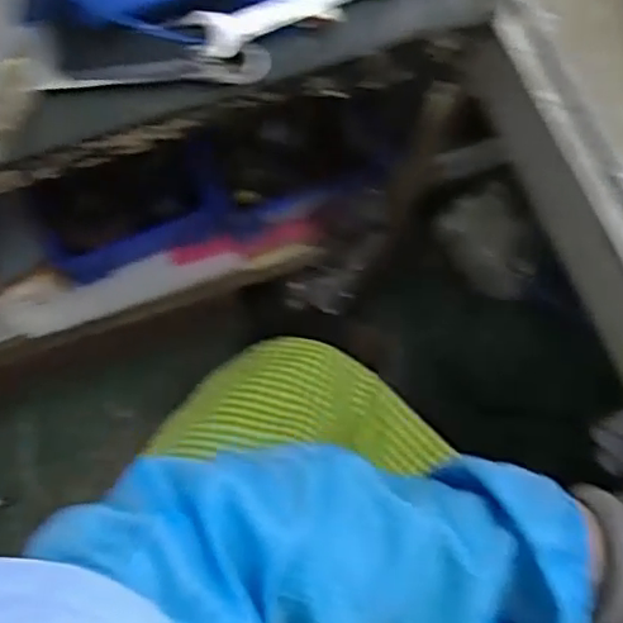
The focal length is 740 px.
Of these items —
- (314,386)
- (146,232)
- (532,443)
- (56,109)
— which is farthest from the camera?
(532,443)

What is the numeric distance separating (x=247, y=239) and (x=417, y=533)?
604 mm

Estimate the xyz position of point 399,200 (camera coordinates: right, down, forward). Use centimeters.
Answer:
(9.8, -12.6, 84.6)

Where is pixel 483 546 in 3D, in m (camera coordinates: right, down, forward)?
(0.076, 0.106, 0.350)

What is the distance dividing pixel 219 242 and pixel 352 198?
0.560 ft

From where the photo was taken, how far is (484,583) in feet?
1.13

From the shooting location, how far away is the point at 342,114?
85.8 cm

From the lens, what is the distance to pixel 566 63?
0.55 meters

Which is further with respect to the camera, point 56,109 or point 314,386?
point 314,386

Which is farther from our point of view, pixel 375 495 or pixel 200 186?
pixel 200 186

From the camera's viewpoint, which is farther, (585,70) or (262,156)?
(262,156)

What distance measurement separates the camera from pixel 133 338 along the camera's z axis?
3.933 feet

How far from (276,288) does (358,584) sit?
3.130 feet

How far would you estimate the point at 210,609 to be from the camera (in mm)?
280

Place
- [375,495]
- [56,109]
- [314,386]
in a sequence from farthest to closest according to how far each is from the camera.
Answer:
1. [314,386]
2. [56,109]
3. [375,495]

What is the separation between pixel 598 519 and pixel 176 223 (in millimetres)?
616

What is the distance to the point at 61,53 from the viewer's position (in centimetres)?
51.5

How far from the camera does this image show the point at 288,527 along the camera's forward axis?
1.037ft

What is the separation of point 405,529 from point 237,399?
307 mm

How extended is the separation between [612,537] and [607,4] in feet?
1.30

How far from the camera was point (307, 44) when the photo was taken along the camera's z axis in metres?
0.55

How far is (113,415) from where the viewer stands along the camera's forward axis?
48.69 inches

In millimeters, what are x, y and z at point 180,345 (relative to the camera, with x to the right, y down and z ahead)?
(-225, 57, 1246)
